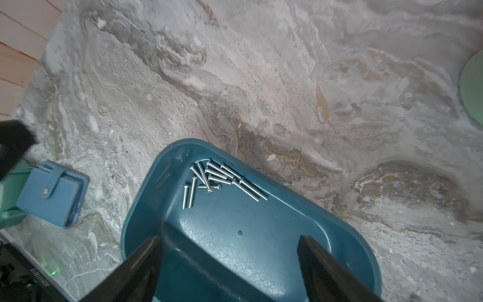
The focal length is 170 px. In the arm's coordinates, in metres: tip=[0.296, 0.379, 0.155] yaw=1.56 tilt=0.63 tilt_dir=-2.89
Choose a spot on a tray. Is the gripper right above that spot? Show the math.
Tray: pixel (230, 240)
Where the gripper would land: (252, 203)
Error right in the picture ~ -0.031 m
Error up in the picture ~ -0.047 m
Picture right, in the arm's axes = (cos(yaw), sin(yaw)) = (cos(1.56), sin(1.56)) = (0.011, 1.000)
Picture up, in the arm's axes = (-sin(yaw), cos(yaw)) = (-1.000, 0.011)
Move = error right * picture right + error up * picture up = -0.031 * (0.011, 1.000) + (-0.047) * (-1.000, 0.011) = (0.047, -0.032) m
Target = tip + move = (0.296, 0.379) + (0.047, -0.032) = (0.343, 0.347) m
Length of the move = sqrt(0.047**2 + (-0.032)**2) = 0.057 m
Lined up (within 0.02 m)? 0.057 >= 0.02, so no
